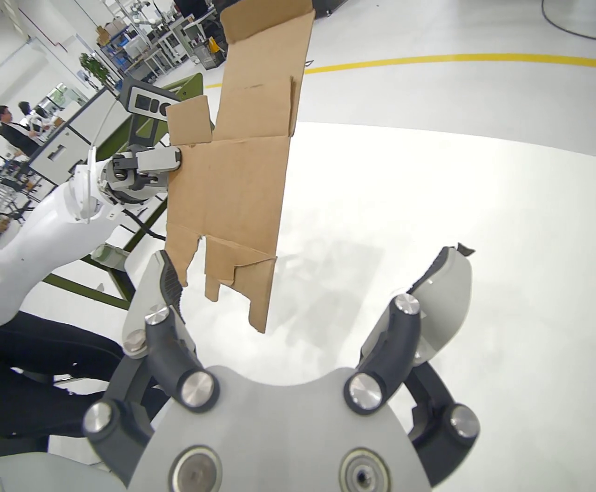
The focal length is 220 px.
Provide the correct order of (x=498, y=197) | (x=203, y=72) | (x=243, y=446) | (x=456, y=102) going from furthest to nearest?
(x=203, y=72), (x=456, y=102), (x=498, y=197), (x=243, y=446)

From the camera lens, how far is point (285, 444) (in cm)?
5.0

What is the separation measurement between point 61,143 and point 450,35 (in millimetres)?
2579

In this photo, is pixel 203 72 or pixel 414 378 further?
pixel 203 72

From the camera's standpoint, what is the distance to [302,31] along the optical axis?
0.492 ft

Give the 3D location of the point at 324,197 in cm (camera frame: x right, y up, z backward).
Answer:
(6.4, 6.9, -43.3)

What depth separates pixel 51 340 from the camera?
1.892 ft

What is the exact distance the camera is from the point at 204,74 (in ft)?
10.632

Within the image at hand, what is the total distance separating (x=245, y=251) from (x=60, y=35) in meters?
6.306

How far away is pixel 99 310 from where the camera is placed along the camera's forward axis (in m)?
1.467

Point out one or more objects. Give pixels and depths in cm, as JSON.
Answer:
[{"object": "carton", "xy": [242, 163], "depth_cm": 17.8}]

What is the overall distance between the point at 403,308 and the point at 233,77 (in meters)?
0.210

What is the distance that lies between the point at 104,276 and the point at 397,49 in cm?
287.8

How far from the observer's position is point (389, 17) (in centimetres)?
196.3

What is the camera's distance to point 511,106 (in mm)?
988

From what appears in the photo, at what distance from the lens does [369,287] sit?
31.3 cm

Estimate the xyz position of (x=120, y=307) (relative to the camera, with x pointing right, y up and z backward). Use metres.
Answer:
(-0.506, -0.222, -0.645)
